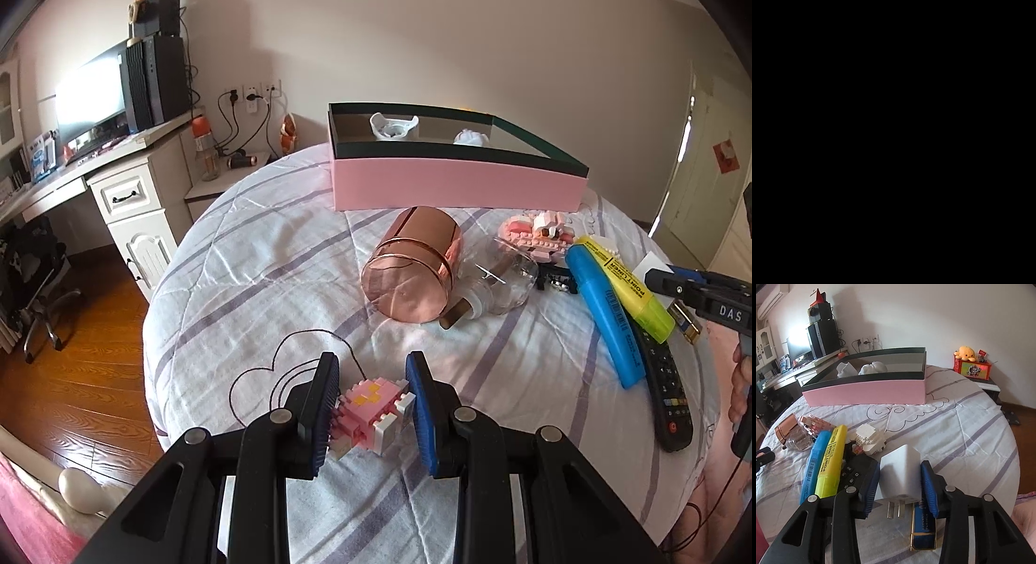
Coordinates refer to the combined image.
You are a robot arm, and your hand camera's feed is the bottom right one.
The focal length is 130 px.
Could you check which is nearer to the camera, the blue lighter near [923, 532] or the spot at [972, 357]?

the blue lighter near [923, 532]

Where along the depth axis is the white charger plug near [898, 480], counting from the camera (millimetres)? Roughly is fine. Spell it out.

eighty-five millimetres

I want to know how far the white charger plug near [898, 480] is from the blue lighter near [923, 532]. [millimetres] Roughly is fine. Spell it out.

forty-nine millimetres

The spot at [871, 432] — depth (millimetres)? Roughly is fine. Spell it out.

one hundred fifty-three millimetres

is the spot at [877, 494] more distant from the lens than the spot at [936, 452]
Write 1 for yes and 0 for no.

0

